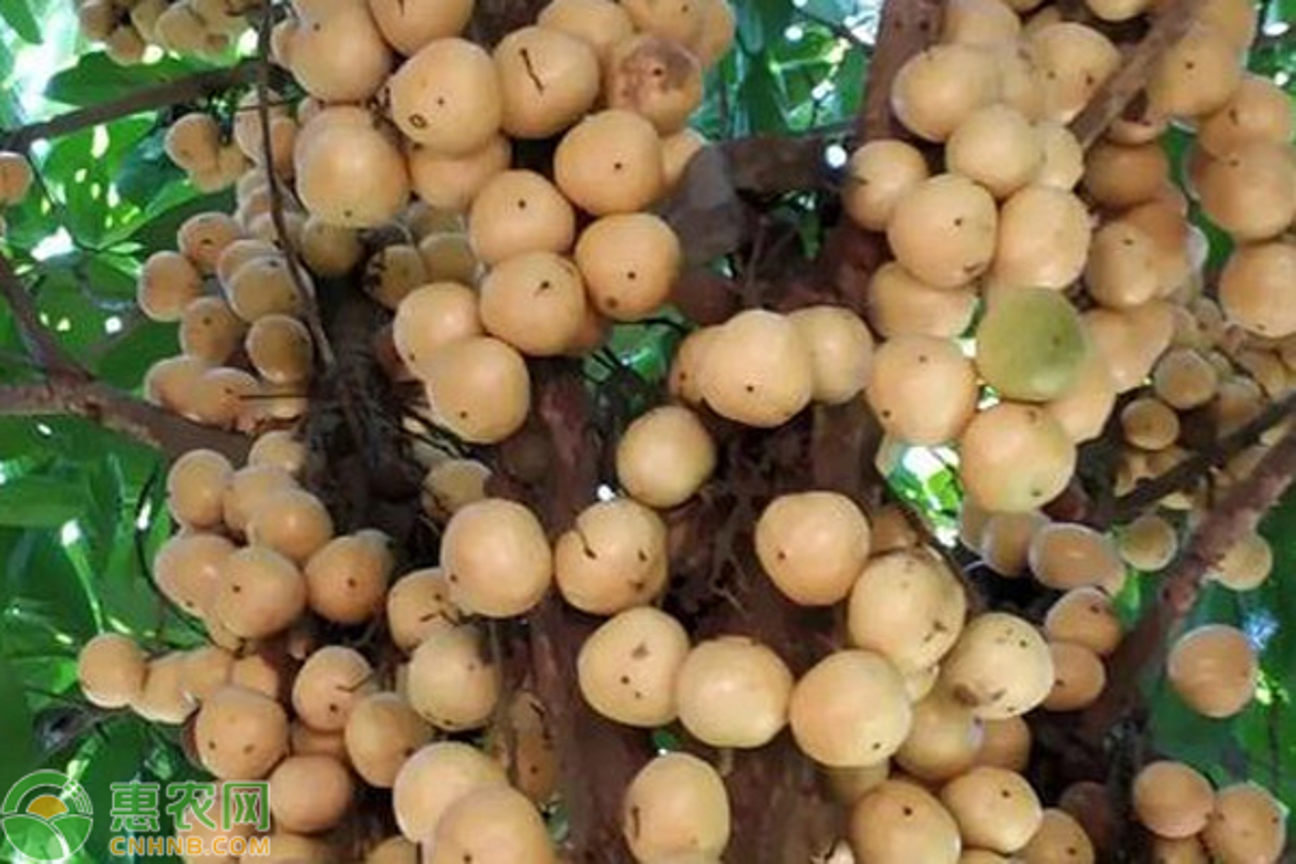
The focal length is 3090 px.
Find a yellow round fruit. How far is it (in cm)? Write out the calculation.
Pixel: (908, 610)
Edges: (888, 554), (925, 668)
Span in pixels = √((925 - 888)² + (668 - 554)²) = 120 px
True span ≈ 3.0 cm
Depth = focal length × true span / span in pixels = 3090 × 3.0 / 120 = 77.2 cm
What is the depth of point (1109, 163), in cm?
88.0
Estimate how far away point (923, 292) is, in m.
0.808
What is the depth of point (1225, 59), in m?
0.876
